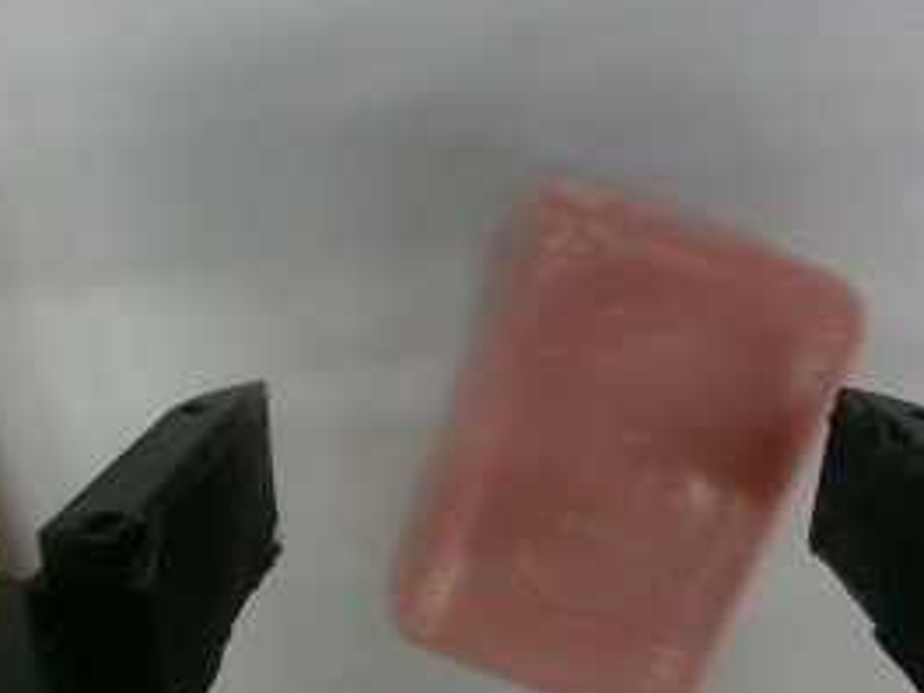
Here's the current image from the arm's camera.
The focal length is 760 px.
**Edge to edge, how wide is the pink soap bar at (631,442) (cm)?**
I'd say 5 centimetres.

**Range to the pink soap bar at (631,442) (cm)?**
That's 11 centimetres.

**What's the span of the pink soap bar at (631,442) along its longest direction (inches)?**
Estimated 3 inches.

